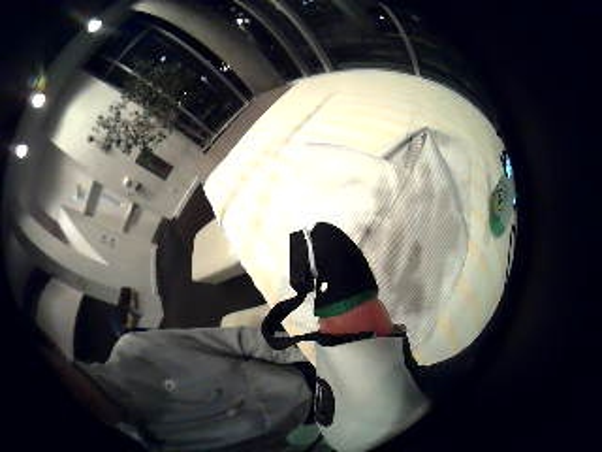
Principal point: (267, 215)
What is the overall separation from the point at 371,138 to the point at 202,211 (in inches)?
85.06

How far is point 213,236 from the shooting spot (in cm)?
104.9

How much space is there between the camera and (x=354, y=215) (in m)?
0.22

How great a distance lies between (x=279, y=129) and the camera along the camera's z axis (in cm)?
53.7

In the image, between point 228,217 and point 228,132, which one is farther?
point 228,132

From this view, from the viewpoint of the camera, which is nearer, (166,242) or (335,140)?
(335,140)

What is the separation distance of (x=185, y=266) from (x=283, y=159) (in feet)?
6.31

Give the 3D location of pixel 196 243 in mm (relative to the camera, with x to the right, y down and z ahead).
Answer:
(-600, 238, 1152)

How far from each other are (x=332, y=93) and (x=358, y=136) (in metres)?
0.34

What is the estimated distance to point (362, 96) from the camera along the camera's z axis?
0.34 metres

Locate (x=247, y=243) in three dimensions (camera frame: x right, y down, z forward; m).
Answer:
(-0.051, 0.072, 0.370)

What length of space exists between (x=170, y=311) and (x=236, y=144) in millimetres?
2267

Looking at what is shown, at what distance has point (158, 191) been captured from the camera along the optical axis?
2281 millimetres

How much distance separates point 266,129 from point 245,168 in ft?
0.78

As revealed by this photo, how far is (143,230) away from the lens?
2543 millimetres

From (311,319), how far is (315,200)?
217 mm

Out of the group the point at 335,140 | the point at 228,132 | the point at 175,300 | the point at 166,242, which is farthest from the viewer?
the point at 166,242

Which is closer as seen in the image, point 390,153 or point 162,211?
point 390,153

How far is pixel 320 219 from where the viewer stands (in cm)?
26.8

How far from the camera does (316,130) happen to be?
39.9 centimetres

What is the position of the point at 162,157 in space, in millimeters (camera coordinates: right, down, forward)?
(-1836, -1035, 2100)

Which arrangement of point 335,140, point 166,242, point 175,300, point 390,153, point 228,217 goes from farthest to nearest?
point 166,242 > point 175,300 > point 228,217 > point 335,140 > point 390,153

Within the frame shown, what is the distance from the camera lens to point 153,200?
7.465 feet
